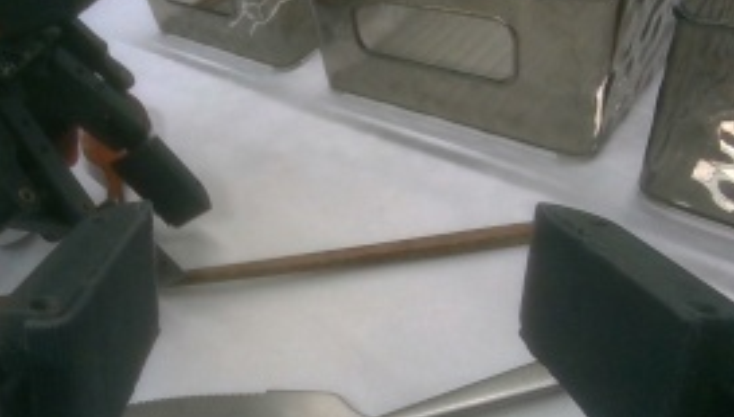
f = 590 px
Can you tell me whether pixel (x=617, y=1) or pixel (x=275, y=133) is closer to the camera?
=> pixel (x=617, y=1)
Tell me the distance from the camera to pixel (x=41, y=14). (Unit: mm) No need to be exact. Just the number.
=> 164
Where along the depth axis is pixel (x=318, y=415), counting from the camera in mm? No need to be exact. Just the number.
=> 192
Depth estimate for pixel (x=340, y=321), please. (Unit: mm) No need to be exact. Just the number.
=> 222
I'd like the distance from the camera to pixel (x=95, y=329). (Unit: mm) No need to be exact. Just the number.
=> 67
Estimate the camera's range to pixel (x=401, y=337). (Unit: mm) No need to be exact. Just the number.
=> 214
